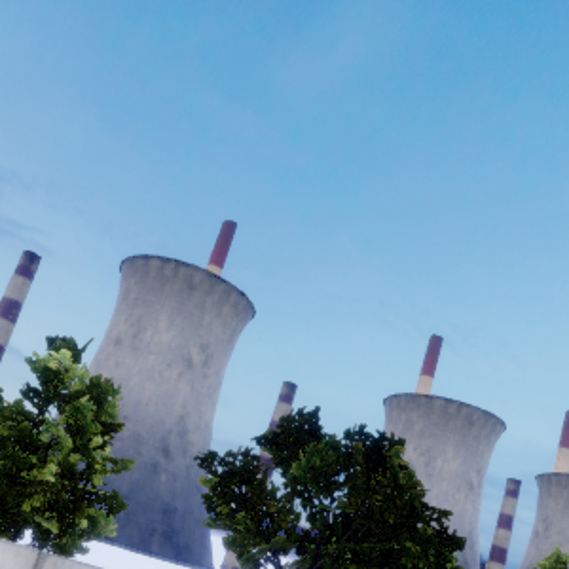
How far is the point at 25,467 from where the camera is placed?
12890mm

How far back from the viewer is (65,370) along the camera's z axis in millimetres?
15581

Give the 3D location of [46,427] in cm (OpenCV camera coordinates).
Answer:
(-603, 367, 1443)

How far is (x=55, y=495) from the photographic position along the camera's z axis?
13.3 m

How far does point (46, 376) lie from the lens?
1524cm

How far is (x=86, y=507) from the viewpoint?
14028mm

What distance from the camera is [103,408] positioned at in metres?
15.0

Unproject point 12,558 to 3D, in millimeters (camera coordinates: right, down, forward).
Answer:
(-5742, 5775, 11449)

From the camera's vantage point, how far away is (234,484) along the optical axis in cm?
1778

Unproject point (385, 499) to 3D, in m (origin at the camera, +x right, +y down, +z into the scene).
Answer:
(3.03, 6.60, 17.70)

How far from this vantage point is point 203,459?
18.0m

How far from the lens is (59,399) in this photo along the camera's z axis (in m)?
14.3
